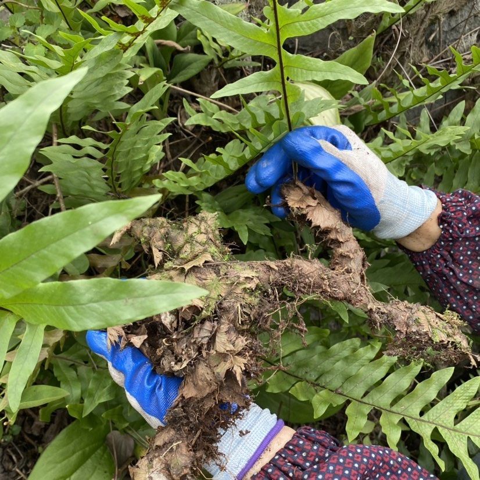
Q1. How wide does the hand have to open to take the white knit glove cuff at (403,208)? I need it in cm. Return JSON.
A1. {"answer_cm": 7.7}

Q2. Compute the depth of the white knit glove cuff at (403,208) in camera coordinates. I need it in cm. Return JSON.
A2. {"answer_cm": 80.9}

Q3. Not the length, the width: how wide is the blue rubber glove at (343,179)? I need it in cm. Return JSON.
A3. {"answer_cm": 8.1}

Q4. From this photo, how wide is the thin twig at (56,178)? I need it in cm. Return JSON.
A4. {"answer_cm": 0.5}

